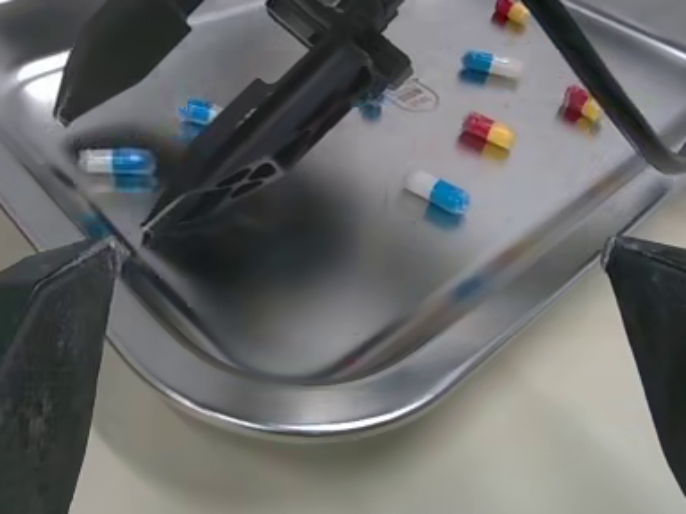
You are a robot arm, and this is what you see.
Question: Where along the depth axis is the blue-white capsule @ (120, 161), counting from the camera, in m? Round it.
Answer: Approx. 0.21 meters.

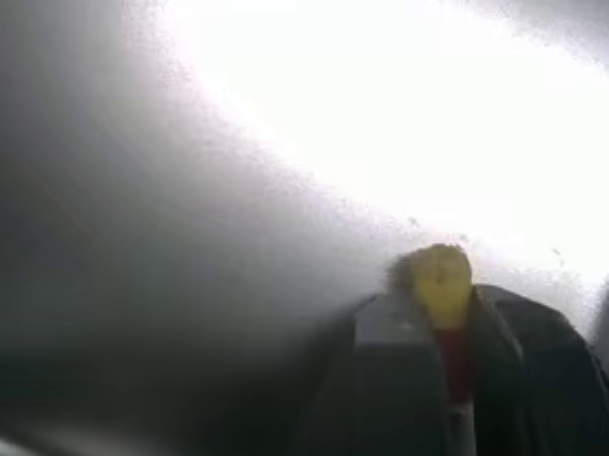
Question: Where along the depth axis is the red-yellow capsule @ (437, 282), counting from the camera, in m? Round it.
Answer: Approx. 0.10 meters.

